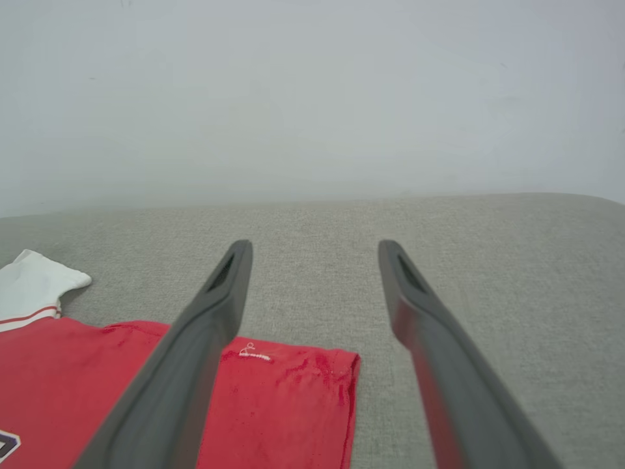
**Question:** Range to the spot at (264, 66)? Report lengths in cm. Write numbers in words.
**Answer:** Forty-seven centimetres.

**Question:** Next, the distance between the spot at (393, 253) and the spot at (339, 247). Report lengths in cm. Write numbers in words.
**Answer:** Twenty-four centimetres.

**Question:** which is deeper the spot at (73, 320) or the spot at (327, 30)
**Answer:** The spot at (327, 30).

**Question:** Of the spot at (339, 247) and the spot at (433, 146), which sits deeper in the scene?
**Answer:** The spot at (433, 146).

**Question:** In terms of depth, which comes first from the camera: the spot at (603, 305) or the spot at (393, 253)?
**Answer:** The spot at (393, 253).

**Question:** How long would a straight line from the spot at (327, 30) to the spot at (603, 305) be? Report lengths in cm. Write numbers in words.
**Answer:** Forty-four centimetres.

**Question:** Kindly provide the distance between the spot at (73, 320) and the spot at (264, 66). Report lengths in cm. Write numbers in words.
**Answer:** Forty centimetres.

